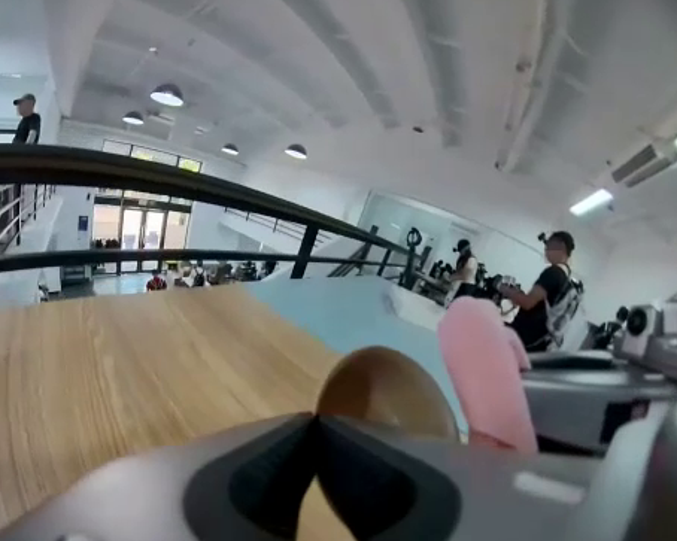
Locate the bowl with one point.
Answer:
(388,386)

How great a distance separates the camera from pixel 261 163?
6984 millimetres

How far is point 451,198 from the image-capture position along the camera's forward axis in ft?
16.654

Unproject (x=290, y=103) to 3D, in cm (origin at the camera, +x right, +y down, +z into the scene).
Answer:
(-111.2, -430.8, 510.6)

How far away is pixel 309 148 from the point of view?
6323 mm

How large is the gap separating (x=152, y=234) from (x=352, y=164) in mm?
6861

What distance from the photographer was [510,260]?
4581 millimetres

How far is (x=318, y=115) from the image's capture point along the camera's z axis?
5327mm

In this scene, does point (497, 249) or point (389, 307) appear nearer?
point (389, 307)

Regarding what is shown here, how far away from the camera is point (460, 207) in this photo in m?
5.013

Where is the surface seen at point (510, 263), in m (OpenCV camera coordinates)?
(3.902, -0.264, 4.588)

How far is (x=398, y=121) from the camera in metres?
5.058

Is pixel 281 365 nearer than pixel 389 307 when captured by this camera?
Yes

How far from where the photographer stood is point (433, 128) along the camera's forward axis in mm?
4676

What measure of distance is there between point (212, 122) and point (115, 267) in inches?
224.64

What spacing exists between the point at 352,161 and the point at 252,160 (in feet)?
11.640

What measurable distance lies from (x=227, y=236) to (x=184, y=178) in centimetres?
820.8

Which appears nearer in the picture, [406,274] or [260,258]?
[260,258]
